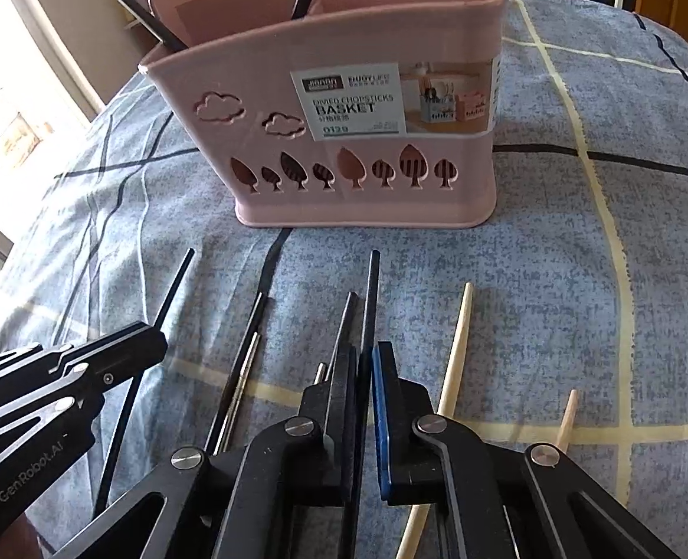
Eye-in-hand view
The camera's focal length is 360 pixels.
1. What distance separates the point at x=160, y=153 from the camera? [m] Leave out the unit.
0.270
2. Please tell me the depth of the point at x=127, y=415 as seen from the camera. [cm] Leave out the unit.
16.0
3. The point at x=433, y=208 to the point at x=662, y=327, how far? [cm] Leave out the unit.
12.6
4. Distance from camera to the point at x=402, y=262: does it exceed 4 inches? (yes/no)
Yes.
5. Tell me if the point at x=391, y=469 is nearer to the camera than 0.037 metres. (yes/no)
No.
